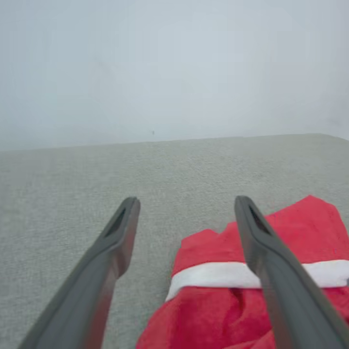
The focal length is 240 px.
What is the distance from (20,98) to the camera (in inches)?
20.59

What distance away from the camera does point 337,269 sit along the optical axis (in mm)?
197

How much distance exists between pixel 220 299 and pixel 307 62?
820mm

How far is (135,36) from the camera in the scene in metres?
0.530

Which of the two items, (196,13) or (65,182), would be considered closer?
(65,182)

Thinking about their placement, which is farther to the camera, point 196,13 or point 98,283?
point 196,13

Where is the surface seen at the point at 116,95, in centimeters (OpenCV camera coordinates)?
(-14.5, -19.6, 59.2)

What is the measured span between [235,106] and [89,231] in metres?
0.632

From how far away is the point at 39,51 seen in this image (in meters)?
0.488

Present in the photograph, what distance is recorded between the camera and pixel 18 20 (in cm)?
44.6

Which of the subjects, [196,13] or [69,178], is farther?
[196,13]

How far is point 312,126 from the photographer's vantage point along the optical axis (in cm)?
90.5

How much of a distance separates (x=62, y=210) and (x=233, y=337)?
18.7 cm

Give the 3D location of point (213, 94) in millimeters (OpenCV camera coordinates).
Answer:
(111, -230, 682)

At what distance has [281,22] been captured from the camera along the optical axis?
0.628 m

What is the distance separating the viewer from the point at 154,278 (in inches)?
7.54

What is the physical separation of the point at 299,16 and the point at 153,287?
787 millimetres
